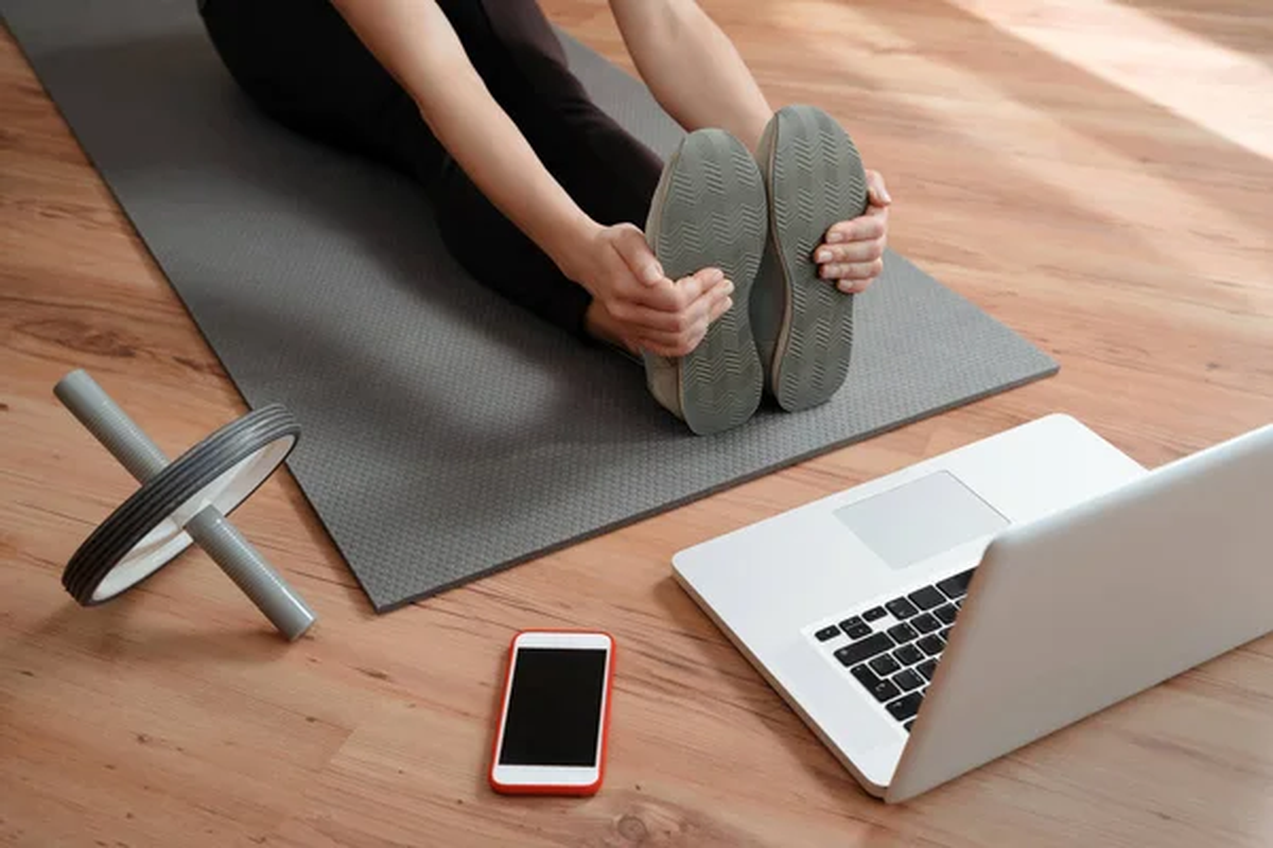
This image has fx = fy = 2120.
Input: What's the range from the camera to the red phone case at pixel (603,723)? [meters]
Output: 1.41
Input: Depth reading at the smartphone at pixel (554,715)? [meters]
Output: 1.43
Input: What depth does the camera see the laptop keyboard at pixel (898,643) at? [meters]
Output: 1.45
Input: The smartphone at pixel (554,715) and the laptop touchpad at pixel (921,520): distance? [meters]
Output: 0.33
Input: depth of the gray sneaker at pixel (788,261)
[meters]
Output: 1.61
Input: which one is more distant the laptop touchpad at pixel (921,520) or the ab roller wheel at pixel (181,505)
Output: laptop touchpad
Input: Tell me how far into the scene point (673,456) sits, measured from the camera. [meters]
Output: 1.66
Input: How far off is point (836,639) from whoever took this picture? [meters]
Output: 1.46
